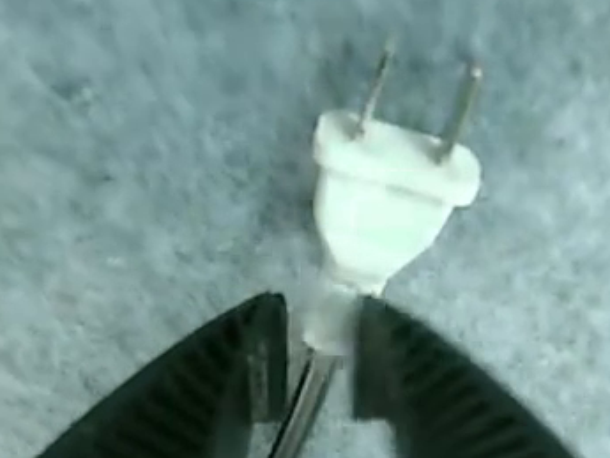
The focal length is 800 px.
**How far does the camera sit from the white plug located at (393,198)? Round it. Tell me briefly.**
Approximately 11 centimeters.

**Please compute the straight-line distance between the white plug located at (393,198) and the surface at (38,218). Round it. Answer in a sentence.**
They're about 6 centimeters apart.

**How far away does the surface at (326,209) sit from the point where this was shot? Round it. Answer in a sentence.**
Its depth is about 11 centimeters.

